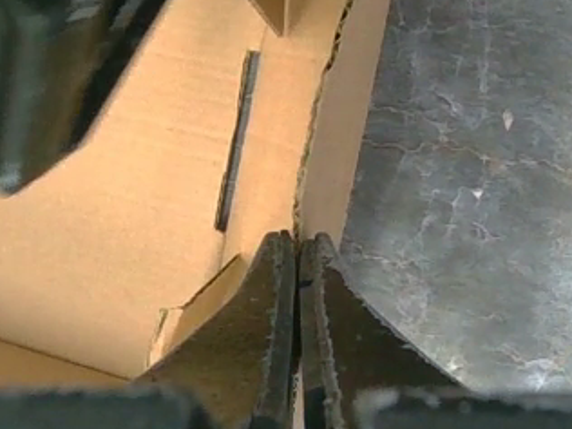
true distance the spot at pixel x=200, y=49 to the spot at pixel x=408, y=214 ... 0.085 metres.
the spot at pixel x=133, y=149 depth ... 0.264 metres.
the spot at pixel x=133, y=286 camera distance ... 0.271 metres.
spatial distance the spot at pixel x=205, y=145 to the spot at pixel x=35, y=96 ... 0.146 metres.
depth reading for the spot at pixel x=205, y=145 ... 0.256 metres.
